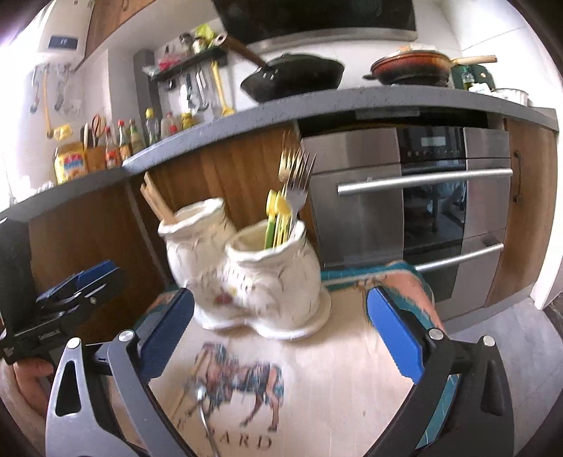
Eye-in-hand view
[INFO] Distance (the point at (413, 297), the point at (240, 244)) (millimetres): 224
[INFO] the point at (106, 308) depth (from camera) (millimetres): 370
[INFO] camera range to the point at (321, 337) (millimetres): 218
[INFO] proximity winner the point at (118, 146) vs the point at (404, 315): point at (404, 315)
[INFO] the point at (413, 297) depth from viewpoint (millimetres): 227
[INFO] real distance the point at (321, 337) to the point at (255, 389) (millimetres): 93
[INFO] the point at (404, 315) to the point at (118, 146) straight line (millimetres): 1024
